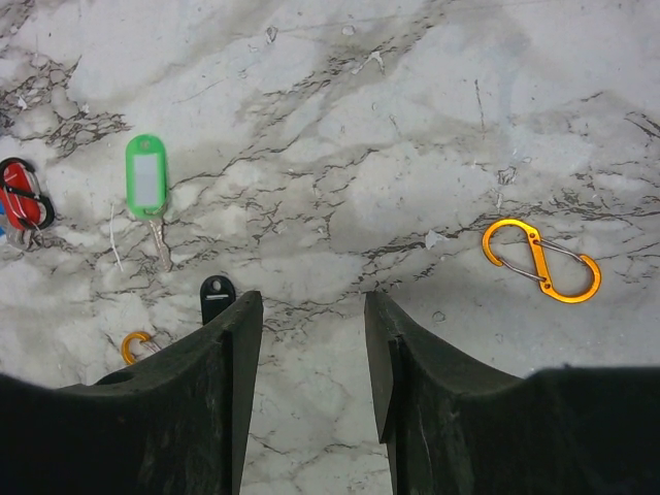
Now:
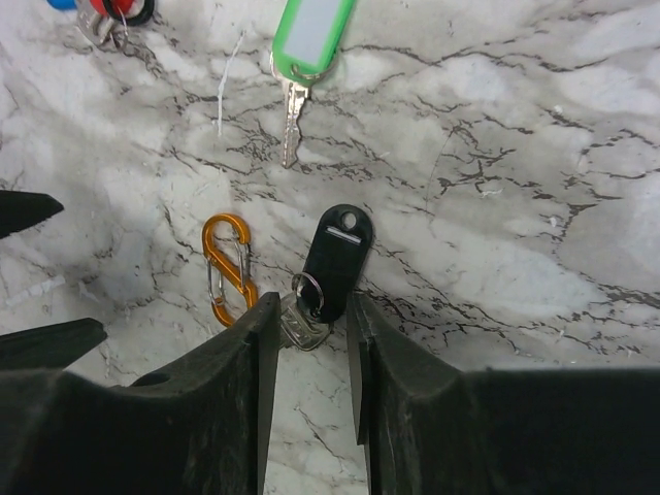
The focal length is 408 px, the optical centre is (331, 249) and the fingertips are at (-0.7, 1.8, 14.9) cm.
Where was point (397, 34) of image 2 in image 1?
[195, 167]
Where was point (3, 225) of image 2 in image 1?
out of view
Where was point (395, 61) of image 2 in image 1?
[200, 182]
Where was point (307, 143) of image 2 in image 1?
[174, 251]
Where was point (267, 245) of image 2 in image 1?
[178, 327]
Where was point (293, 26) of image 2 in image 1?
[135, 188]
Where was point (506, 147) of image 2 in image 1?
[277, 202]
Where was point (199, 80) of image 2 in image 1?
[97, 242]
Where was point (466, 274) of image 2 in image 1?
[294, 284]
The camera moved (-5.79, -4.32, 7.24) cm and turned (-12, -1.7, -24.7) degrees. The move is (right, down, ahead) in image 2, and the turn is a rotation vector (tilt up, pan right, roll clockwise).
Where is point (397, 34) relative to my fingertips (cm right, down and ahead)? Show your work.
In image 1: (195, 167)
Lens distortion: small
With the camera's turn undone = (195, 167) rotated by (12, 1.7, 24.7) degrees = (266, 24)
Disparity in x = 266 − 397 = -131 px
Pixels from centre = 266 − 331 = -65 px
Depth = (focal length × move right − pixels from centre × move ahead) / disparity = (408 × (-5.79) − (-65) × 7.24) / (-131) = (-2362.32 − (-470.6)) / (-131) = -1891.72 / (-131) = 14.4 cm
Right of the camera = (x − centre x) × depth / focal length = (397 − 331) × 14.4 / 408 = 2.3 cm
Down from the camera = (y − centre y) × depth / focal length = (34 − 249) × 14.4 / 408 = -7.6 cm
From the fingertips = (right, down, depth) − fingertips = (2.3, -7.6, 14.4) − (-0.7, 1.8, 14.9) = (3.0, -9.4, -0.5) cm
Between the fingers? no
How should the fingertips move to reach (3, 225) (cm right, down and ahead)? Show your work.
In image 1: out of view, so can't triangulate
Depth ≈ 17.1 cm
Right of the camera ≈ -14.0 cm
Down from the camera ≈ -1.0 cm
From the fingertips = (right, down, depth) − fingertips = (-14.0, -1.0, 17.1) − (-0.7, 1.8, 14.9) = (-13.3, -2.8, 2.2) cm
Between the fingers? no
